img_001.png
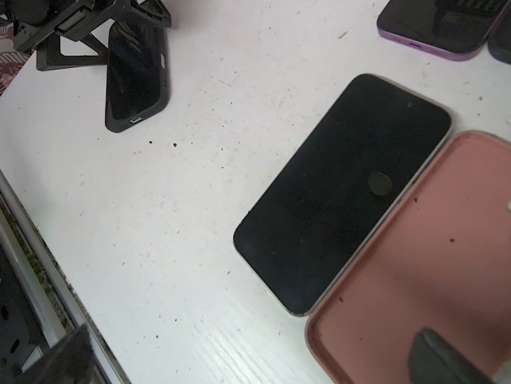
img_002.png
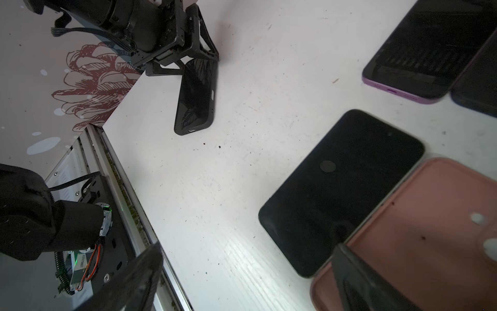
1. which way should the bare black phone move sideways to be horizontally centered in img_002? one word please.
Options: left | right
left
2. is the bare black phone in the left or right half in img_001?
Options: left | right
left
